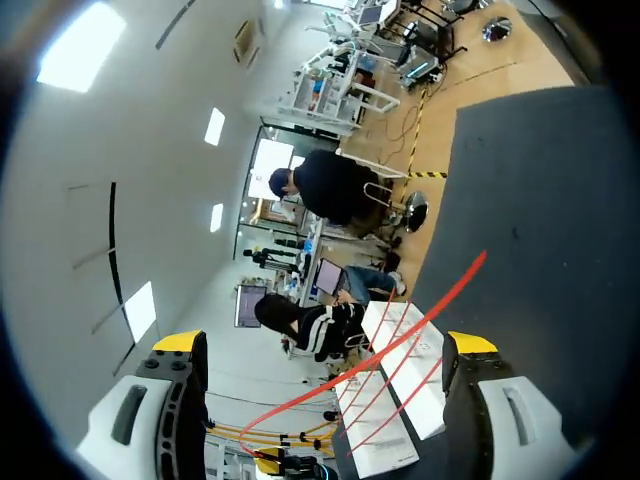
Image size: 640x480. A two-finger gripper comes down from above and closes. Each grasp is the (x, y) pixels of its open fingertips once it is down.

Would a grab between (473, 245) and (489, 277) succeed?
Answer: No

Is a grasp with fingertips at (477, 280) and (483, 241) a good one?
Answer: No

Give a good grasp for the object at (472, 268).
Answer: [[469, 256], [491, 271]]

